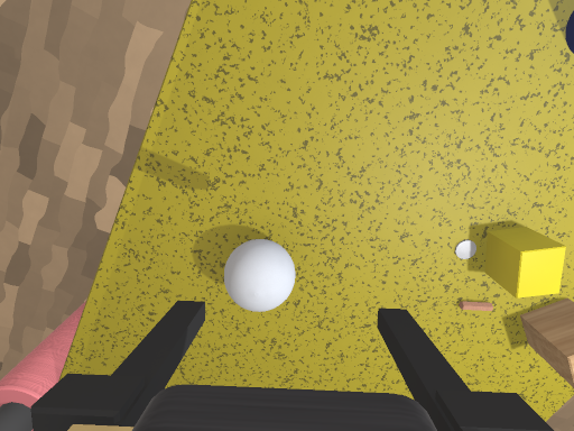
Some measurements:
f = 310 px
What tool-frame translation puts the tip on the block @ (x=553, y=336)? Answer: 25.6 cm right, 9.1 cm down, 14.6 cm forward
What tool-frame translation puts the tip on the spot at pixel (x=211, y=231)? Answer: 8.3 cm left, 0.9 cm up, 16.1 cm forward
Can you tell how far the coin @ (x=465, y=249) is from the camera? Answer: 31.8 cm
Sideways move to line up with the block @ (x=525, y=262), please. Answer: 20.1 cm right
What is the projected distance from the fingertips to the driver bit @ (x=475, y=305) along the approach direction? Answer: 17.2 cm
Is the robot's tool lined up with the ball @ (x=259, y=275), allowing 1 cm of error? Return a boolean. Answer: false
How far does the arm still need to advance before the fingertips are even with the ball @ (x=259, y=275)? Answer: 10.3 cm
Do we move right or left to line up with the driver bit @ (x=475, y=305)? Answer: right
